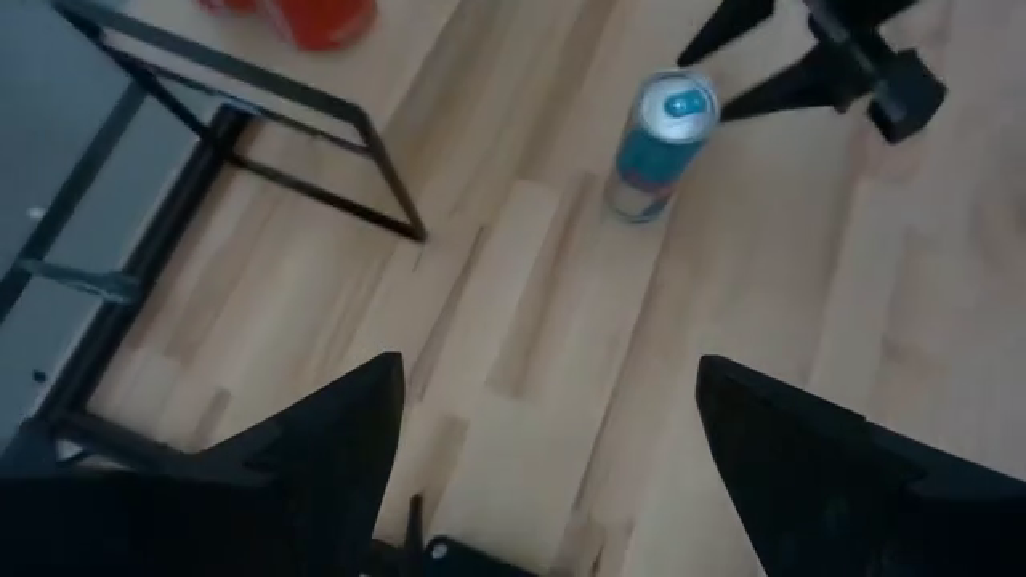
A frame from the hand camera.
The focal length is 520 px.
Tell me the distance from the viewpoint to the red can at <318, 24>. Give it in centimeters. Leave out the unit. 28.8
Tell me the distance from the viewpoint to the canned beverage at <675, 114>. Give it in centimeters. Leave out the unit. 30.8
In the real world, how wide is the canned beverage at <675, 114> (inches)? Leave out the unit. 1.8
